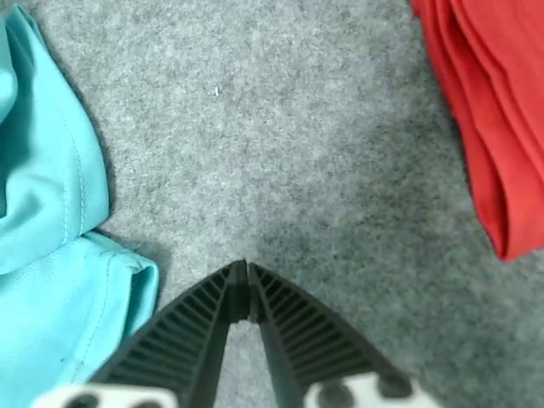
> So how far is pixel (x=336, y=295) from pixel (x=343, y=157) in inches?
2.0
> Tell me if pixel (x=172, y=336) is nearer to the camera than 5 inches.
yes
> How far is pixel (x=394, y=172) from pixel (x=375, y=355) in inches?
3.2
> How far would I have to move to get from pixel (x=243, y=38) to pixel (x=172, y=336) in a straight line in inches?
4.9
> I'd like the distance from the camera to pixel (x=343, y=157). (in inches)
5.8
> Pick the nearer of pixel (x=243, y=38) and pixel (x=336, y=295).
pixel (x=336, y=295)
